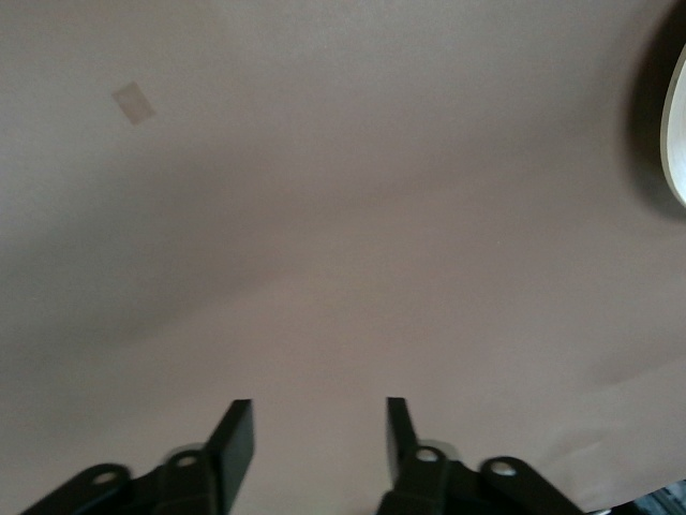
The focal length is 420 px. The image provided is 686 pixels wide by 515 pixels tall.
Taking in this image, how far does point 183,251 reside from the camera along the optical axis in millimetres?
419

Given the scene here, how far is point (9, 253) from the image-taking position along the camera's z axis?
390 mm

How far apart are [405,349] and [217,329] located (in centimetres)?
22.9

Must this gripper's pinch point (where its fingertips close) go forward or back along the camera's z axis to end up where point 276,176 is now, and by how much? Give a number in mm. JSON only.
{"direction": "forward", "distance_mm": 242}

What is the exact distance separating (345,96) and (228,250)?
19.1 cm

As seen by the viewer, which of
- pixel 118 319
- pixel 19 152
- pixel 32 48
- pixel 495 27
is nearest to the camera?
pixel 32 48

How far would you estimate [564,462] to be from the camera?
0.673 m

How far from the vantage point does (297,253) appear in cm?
44.3

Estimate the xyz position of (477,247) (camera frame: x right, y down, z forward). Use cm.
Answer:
(15.2, -1.7, 48.2)

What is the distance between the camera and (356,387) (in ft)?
1.746

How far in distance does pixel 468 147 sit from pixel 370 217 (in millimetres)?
125

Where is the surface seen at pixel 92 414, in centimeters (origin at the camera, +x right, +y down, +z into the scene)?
(-29.4, 17.7, 47.7)

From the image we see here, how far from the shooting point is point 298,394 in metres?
0.520

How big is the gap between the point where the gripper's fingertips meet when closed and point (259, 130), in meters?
0.298

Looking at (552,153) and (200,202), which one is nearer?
(200,202)

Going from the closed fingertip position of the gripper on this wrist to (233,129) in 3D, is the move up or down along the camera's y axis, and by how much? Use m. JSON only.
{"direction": "up", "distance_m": 0.185}

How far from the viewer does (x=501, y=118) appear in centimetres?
42.5

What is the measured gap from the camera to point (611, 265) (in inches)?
20.79

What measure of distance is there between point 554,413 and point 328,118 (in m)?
0.542

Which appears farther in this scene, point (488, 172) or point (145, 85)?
point (488, 172)

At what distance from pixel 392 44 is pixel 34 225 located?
0.372 meters

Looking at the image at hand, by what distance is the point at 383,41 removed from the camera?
0.376 meters

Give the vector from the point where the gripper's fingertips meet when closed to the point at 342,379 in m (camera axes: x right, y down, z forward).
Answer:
(0.005, 0.085, 0.358)

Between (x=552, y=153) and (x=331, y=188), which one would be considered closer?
(x=331, y=188)

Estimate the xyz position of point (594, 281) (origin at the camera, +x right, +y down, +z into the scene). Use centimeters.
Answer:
(32.1, 2.5, 53.4)

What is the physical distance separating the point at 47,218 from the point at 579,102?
0.541m

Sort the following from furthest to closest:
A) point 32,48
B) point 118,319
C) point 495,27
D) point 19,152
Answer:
point 118,319
point 495,27
point 19,152
point 32,48
